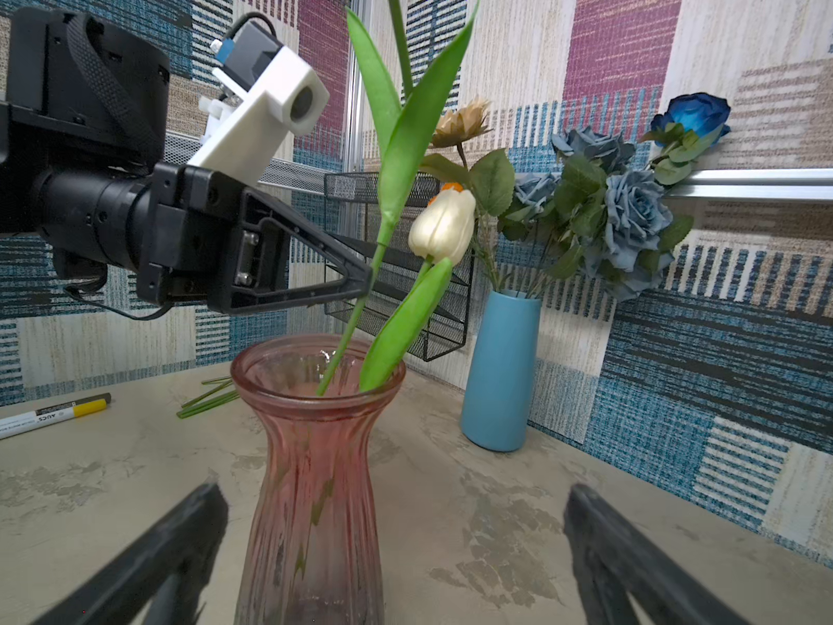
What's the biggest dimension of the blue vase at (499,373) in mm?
217 mm
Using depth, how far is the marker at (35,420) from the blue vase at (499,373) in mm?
626 mm
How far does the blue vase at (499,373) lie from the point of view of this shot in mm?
497 mm
